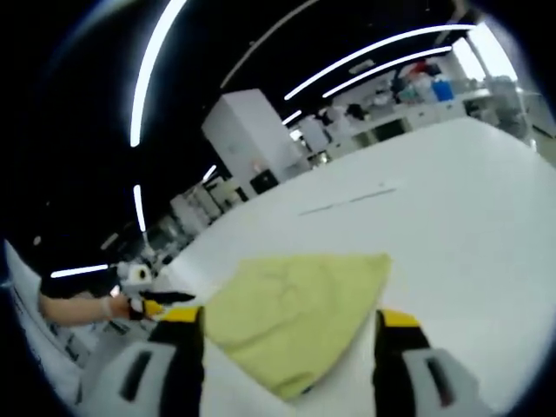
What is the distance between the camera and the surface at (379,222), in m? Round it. ~0.30m
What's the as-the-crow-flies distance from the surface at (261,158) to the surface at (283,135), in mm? ~803mm
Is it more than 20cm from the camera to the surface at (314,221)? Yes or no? yes
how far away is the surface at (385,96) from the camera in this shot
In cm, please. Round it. ~391cm
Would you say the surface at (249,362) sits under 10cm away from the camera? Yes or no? no
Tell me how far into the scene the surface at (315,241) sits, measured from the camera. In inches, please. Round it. ~15in
